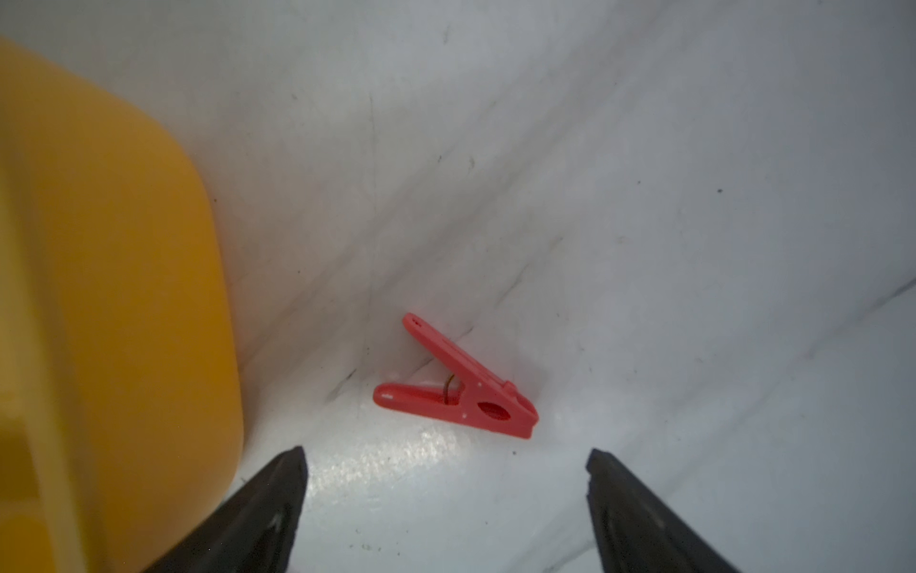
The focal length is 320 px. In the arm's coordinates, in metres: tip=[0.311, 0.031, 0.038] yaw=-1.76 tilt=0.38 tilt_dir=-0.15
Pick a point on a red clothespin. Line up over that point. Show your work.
Red clothespin: at (484, 404)
Where the gripper would land: (451, 427)
Gap right in the image ≈ 0.011 m
Gap up in the image ≈ 0.011 m
Image right, in the arm's axes = (cos(yaw), sin(yaw)) = (cos(-1.76), sin(-1.76)) = (-0.188, -0.982)
Image up, in the arm's axes = (-sin(yaw), cos(yaw)) = (0.982, -0.188)
Move = gap right × image right + gap up × image up = 0.011 × (-0.188, -0.982) + 0.011 × (0.982, -0.188) = (0.009, -0.013) m
New position = tip + move = (0.311, 0.031) + (0.009, -0.013) = (0.320, 0.018) m
Distance to move = √(0.009² + (-0.013)²) = 0.016 m
Lined up before moving (within 0.02 m)? 0.016 < 0.02, so yes
